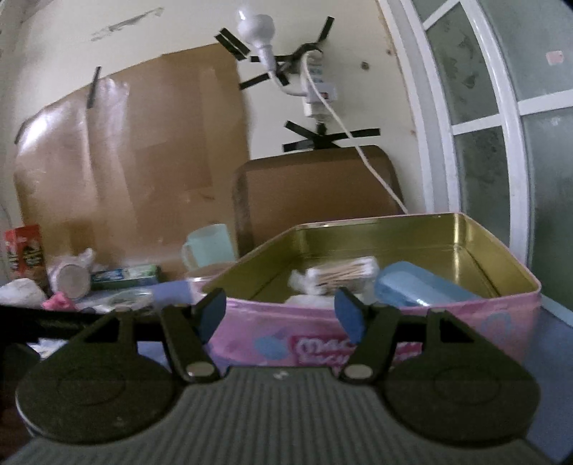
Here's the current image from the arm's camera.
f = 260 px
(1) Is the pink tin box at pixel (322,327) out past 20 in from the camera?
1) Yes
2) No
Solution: 2)
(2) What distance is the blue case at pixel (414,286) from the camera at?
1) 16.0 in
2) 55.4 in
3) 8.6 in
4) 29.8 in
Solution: 3)
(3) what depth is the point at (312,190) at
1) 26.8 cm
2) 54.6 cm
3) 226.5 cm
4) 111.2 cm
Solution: 2)
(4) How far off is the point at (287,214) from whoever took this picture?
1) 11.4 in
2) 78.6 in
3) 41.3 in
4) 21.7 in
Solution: 4)
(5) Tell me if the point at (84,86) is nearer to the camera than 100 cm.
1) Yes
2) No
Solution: 1)
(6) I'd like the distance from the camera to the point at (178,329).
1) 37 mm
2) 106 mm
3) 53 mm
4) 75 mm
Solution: 4)
